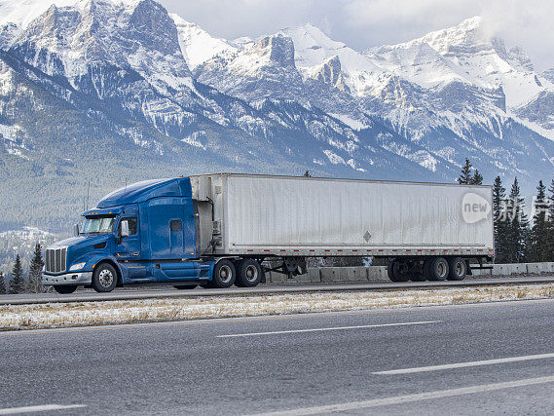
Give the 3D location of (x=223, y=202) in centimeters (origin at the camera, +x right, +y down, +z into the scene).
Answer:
(-186, -20, 2970)

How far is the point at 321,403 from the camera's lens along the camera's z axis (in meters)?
6.90

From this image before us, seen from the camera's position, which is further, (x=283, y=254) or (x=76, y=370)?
(x=283, y=254)

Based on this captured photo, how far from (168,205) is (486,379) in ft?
71.6

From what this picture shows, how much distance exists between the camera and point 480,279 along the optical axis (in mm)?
37417

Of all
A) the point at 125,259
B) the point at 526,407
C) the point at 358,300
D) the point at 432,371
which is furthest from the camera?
the point at 125,259

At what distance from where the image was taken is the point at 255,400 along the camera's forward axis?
7030 mm

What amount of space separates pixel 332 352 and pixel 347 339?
1143mm

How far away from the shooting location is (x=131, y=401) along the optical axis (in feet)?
23.1

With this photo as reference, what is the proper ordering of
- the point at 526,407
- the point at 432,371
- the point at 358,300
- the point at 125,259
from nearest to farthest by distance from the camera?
the point at 526,407, the point at 432,371, the point at 358,300, the point at 125,259

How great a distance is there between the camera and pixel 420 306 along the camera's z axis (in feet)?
55.6

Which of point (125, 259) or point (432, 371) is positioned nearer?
point (432, 371)

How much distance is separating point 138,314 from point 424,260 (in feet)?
69.2

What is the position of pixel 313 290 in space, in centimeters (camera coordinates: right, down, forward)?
(108, 241, 2489)

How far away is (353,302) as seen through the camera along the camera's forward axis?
714 inches

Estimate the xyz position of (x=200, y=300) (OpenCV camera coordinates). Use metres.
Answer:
(-1.82, 2.19, 20.28)

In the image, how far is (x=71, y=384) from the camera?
782cm

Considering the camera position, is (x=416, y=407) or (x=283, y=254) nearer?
(x=416, y=407)

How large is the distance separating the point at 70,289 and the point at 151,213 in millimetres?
3658

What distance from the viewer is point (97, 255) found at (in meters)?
27.0

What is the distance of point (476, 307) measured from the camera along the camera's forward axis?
1580cm

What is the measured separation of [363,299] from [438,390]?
11911mm

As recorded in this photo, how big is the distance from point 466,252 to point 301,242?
770cm
